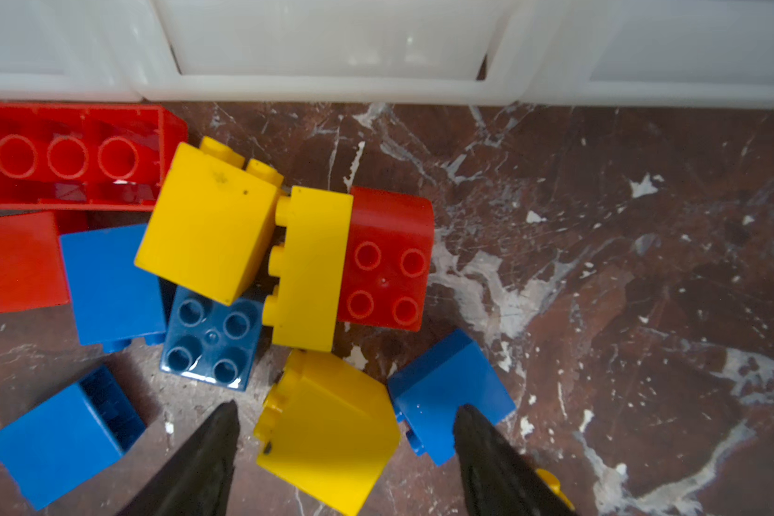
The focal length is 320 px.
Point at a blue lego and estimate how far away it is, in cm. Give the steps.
Position in the image: (78, 433)
Opposite edges: (45, 401), (93, 475)
Span in the image = sqrt((93 - 45)^2 + (475 - 401)^2) = 88 px
Actual span: about 3.1 cm
Distance from the camera = focal length * actual span / span in the image = 320 * 3.1 / 88 = 11.3 cm
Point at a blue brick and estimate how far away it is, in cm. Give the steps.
Position in the image: (212, 332)
Opposite edges: (169, 327), (256, 347)
Span in the image = sqrt((256 - 169)^2 + (347 - 327)^2) = 89 px
Actual span: about 3.1 cm
Distance from the camera = focal length * actual span / span in the image = 320 * 3.1 / 89 = 11.1 cm
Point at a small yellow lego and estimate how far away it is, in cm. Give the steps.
Position in the image: (327, 431)
Opposite edges: (268, 393), (387, 462)
Span in the image = sqrt((387 - 268)^2 + (462 - 393)^2) = 138 px
Actual span: about 4.6 cm
Distance from the camera = focal length * actual span / span in the image = 320 * 4.6 / 138 = 10.7 cm
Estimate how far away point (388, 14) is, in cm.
8.4
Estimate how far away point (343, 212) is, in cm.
9.9
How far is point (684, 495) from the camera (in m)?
0.15
